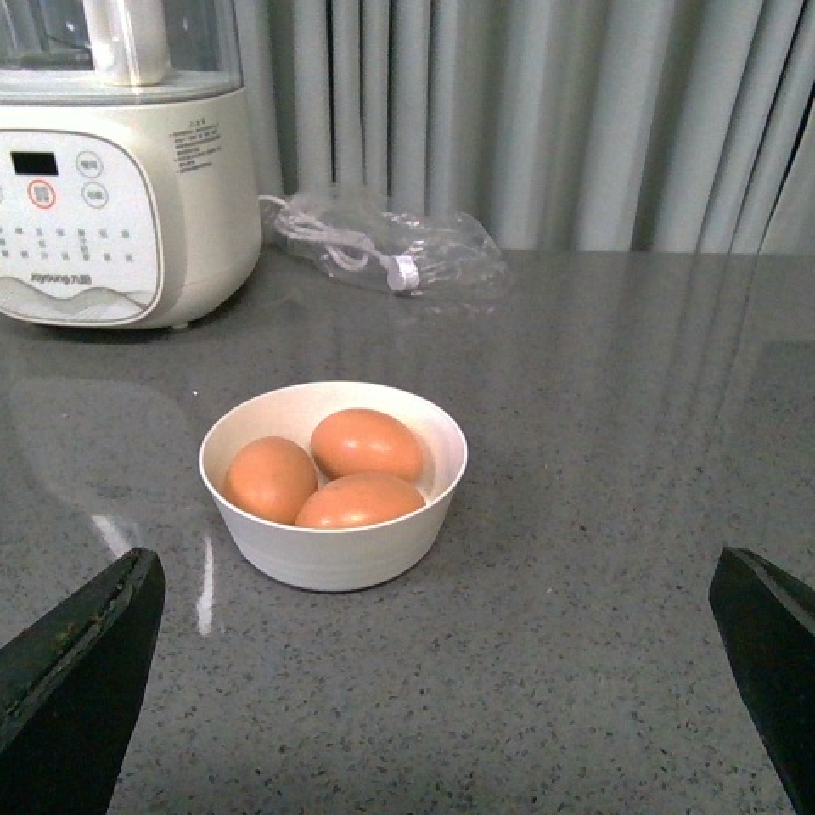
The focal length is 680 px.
Of the cream push-button appliance and the white bowl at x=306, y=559, the one the claw is nearest to is the white bowl.
The fingertips would come level with the topmost egg after a forward move of 201 mm.
With respect to the fingers, the topmost egg is located on the left.
